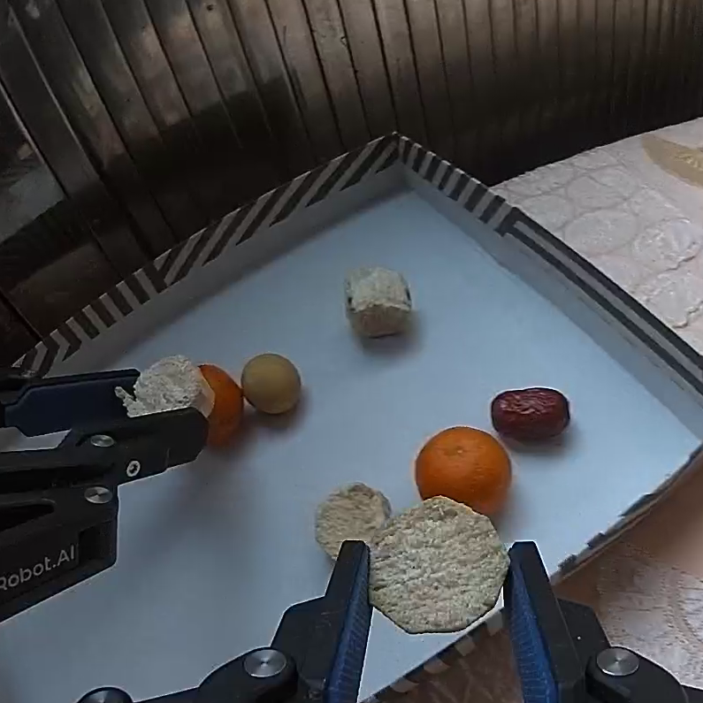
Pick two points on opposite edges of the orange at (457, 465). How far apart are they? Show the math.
True span: about 3.2 cm
Edge pixels: (417, 455), (511, 480)
Span in pixels = sqrt((511 - 417)^2 + (480 - 455)^2) = 97 px
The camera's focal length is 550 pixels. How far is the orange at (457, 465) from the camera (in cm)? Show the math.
Distance = focal length * true span / span in pixels = 550 * 3.2 / 97 = 18.1 cm
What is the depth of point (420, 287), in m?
0.249
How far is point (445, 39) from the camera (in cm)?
31.3
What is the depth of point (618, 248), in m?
0.251
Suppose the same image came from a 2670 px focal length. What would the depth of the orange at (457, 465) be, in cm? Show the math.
Distance = focal length * true span / span in pixels = 2670 * 3.2 / 97 = 88.1 cm
